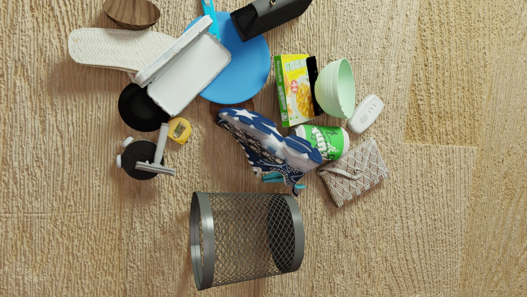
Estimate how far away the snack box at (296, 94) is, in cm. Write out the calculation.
Opposite edges: (290, 54), (298, 124)
True span across the view ≈ 17.2 cm
Apparent span = √((298 − 290)² + (124 − 54)²) = 70 px
Focal length ≈ 380 px
Depth = focal length × true span / apparent span = 380 × 17.2 / 70 = 93.4 cm
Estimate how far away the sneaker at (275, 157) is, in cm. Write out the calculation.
Opposite edges: (217, 112), (315, 167)
True span across the view ≈ 26.8 cm
Apparent span = √((315 − 217)² + (167 − 112)²) = 112 px
Depth = focal length × true span / apparent span = 380 × 26.8 / 112 = 90.9 cm
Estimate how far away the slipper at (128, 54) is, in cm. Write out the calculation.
Opposite edges: (68, 35), (175, 41)
True span across the view ≈ 24.0 cm
Apparent span = √((175 − 68)² + (41 − 35)²) = 107 px
Depth = focal length × true span / apparent span = 380 × 24.0 / 107 = 85.2 cm
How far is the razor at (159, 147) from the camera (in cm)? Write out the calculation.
Opposite edges: (163, 122), (163, 174)
True span across the view ≈ 11.8 cm
Apparent span = 174 − 122 = 52 px
Depth = focal length × true span / apparent span = 380 × 11.8 / 52 = 86.2 cm
